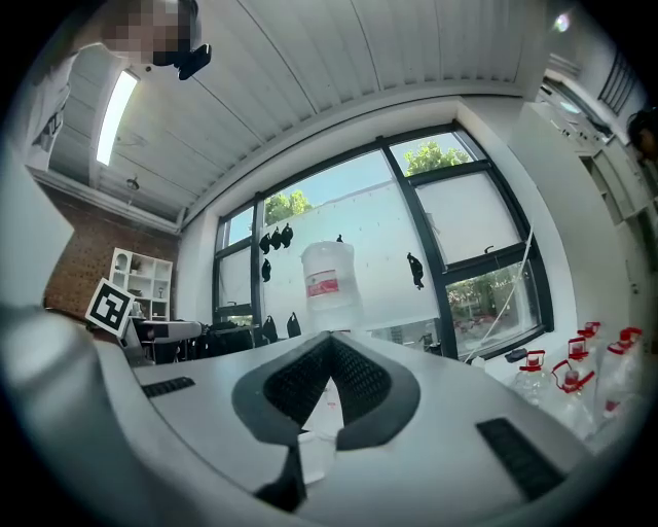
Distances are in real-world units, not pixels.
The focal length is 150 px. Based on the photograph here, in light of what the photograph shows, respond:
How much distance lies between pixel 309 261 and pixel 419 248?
0.896 m

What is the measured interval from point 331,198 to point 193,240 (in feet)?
8.028

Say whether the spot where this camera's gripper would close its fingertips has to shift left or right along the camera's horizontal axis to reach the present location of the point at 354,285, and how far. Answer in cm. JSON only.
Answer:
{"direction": "right", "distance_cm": 12.2}

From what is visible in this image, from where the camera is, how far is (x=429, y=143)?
129.5cm

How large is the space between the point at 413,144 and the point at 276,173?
168.2 cm

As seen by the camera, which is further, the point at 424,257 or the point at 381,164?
the point at 381,164

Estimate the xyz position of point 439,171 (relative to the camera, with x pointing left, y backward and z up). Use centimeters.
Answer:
(-98.8, -111.5, 77.5)

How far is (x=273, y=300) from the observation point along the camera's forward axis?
5.241 feet

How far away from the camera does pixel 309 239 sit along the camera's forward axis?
1.581m

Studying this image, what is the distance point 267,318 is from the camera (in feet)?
5.116

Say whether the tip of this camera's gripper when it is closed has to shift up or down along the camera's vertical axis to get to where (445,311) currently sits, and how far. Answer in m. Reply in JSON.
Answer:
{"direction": "down", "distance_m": 0.319}

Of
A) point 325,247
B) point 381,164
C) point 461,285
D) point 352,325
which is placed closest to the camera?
point 352,325

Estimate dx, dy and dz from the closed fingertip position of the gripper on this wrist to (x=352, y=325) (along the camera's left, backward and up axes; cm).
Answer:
(-10.8, -54.8, -25.1)

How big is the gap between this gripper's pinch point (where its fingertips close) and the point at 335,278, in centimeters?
58.9

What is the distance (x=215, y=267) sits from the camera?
2119 mm

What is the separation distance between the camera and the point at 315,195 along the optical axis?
172.9 cm

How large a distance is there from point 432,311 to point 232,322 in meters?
1.519

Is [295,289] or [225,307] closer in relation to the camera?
[295,289]

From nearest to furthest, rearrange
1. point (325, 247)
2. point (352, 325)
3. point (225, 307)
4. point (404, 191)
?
1. point (352, 325)
2. point (325, 247)
3. point (404, 191)
4. point (225, 307)

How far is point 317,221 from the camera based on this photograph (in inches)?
62.80

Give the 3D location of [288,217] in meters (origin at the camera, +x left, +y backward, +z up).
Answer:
(0.489, -1.784, 0.476)

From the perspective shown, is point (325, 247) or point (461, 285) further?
point (461, 285)

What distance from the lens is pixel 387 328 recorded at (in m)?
1.112

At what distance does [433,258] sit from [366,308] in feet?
2.102

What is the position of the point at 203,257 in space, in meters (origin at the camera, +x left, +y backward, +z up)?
(1.929, -1.987, -0.003)

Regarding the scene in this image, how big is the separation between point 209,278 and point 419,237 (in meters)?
2.729

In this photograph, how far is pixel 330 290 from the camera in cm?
68.0
